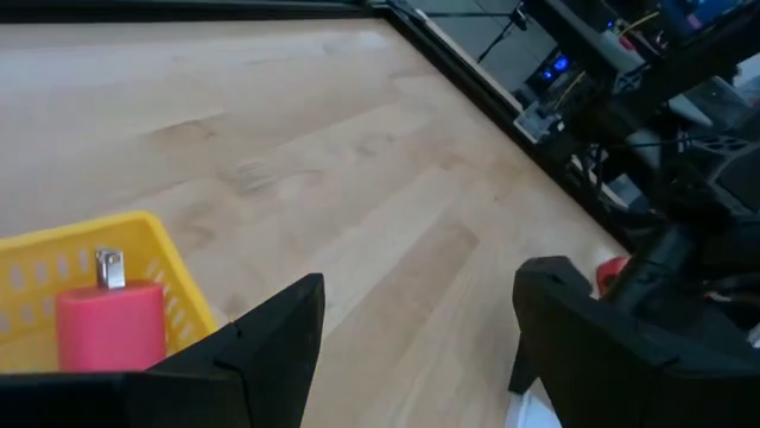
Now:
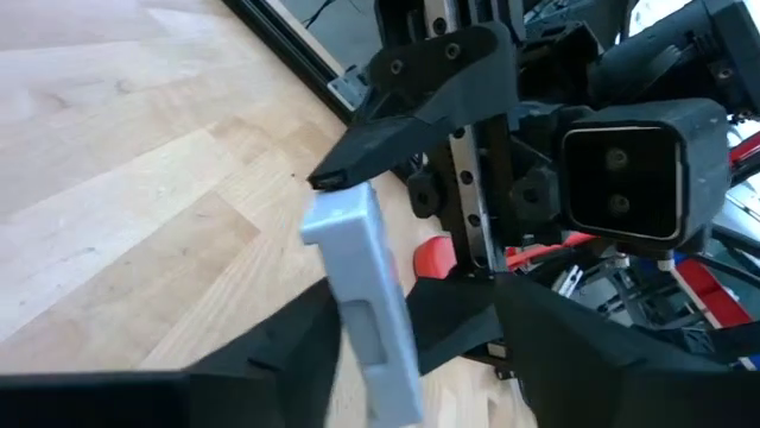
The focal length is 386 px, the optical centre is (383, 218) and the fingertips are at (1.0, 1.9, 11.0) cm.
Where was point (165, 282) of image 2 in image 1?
[431, 271]
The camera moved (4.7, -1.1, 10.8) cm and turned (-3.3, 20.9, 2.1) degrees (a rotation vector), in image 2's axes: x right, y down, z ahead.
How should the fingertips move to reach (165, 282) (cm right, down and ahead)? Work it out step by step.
Match in image 1: (431, 271)
Lens distortion: small
Corrected for the turn = (431, 271) rotated by (3.3, -20.9, -2.1) degrees = (290, 250)
Shift in x = 290 - 165 = 125 px
Pixels from centre = 290 - 383 = -93 px
Depth = (focal length * move right - pixels from centre * move ahead) / shift = (386 * 4.7 - (-93) * 10.8) / 125 = (1814.2 - (-1004.4)) / 125 = 2818.6 / 125 = 22.5 cm
Right of the camera = (x - centre x) * depth / focal length = (165 - 383) * 22.5 / 386 = -12.7 cm
Down from the camera = (y - centre y) * depth / focal length = (282 - 218) * 22.5 / 386 = 3.7 cm
From the fingertips = (right, down, depth) - fingertips = (-12.7, 3.7, 22.5) - (1.0, 1.9, 11.0) = (-13.7, 1.8, 11.5) cm
Between the fingers? no
